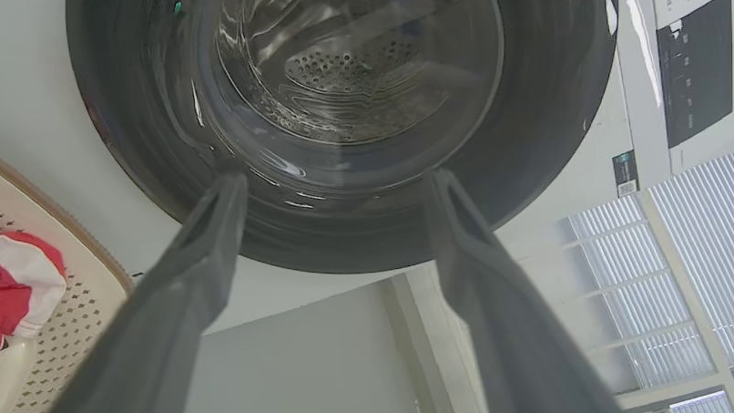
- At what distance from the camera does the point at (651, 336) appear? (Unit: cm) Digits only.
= 179.5
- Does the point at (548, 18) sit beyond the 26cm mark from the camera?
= yes
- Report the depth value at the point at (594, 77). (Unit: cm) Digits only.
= 41.2
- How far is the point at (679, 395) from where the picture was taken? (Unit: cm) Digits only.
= 173.6
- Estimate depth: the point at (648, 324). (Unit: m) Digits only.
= 1.799
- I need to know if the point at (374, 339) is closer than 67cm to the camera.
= no
